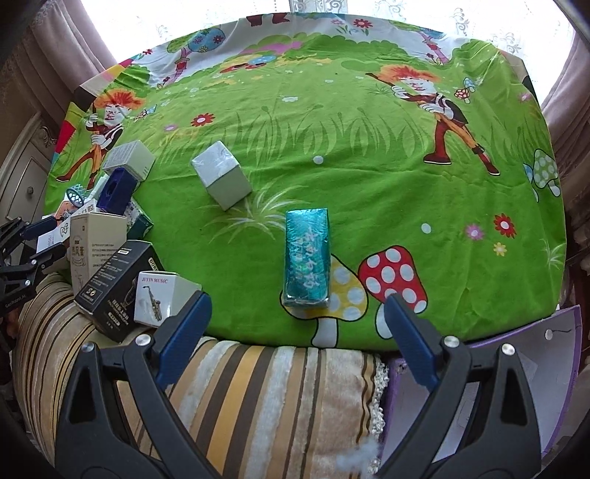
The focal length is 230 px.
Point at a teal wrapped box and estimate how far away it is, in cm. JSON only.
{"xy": [308, 258], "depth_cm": 15.0}
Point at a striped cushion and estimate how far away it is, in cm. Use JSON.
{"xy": [257, 398], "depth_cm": 9.9}
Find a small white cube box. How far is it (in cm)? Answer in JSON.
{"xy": [221, 179], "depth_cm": 17.0}
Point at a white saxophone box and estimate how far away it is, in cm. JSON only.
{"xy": [158, 300], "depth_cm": 13.4}
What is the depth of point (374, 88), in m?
0.272
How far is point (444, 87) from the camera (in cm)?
27.6
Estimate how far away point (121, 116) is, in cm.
33.2
